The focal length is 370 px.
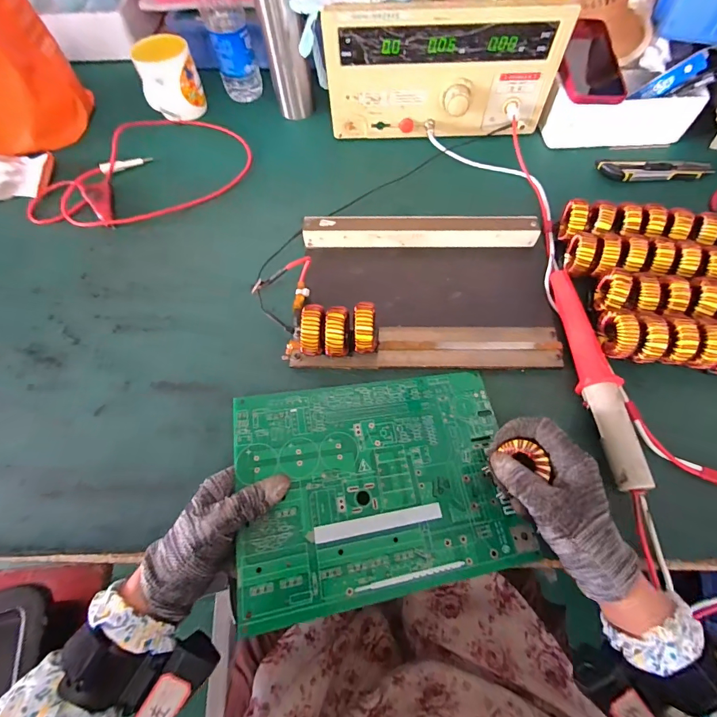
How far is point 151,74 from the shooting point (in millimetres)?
535

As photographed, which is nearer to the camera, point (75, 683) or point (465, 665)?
point (75, 683)

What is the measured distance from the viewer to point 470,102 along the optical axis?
52.1cm

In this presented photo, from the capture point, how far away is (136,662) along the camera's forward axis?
0.27 m

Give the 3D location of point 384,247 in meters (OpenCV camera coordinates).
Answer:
(0.034, -0.141, 0.466)

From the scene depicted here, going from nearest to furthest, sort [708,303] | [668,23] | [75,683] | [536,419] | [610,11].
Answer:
[75,683], [536,419], [708,303], [668,23], [610,11]

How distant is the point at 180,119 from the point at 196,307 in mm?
364

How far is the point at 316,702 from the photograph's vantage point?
406 millimetres

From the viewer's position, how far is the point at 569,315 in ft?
1.35

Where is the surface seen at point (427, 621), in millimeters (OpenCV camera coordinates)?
(82, 303, 440)

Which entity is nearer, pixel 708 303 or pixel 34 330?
pixel 708 303

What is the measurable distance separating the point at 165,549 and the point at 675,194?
734 millimetres

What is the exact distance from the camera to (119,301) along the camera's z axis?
0.46 meters

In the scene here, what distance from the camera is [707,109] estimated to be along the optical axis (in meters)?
0.50

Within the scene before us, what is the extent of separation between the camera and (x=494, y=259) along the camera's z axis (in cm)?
45.6

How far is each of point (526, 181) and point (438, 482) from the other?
0.43m

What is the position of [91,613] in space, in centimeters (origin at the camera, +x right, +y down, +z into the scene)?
(-17.7, 16.9, 26.3)

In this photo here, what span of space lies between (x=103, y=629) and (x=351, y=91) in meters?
0.63

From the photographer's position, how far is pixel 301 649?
0.45 metres

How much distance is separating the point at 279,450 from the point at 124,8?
82.0 centimetres

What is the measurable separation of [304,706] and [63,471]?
0.34 meters

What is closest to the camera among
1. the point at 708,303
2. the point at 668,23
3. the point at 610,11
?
the point at 708,303

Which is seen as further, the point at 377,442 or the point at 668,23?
the point at 668,23
